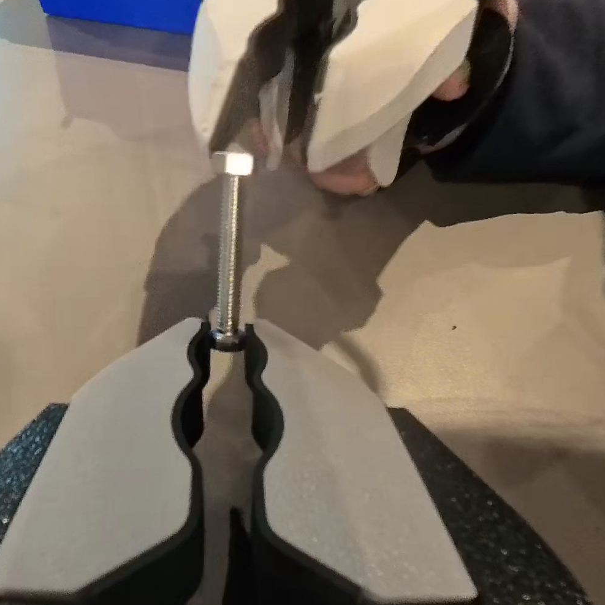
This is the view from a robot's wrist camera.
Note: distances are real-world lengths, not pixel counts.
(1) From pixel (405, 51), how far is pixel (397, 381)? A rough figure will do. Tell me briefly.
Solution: Estimated: 11 cm.
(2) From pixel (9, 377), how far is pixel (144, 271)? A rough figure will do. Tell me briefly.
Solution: Estimated: 7 cm.
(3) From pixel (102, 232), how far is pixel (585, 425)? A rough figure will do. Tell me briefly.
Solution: Estimated: 21 cm.
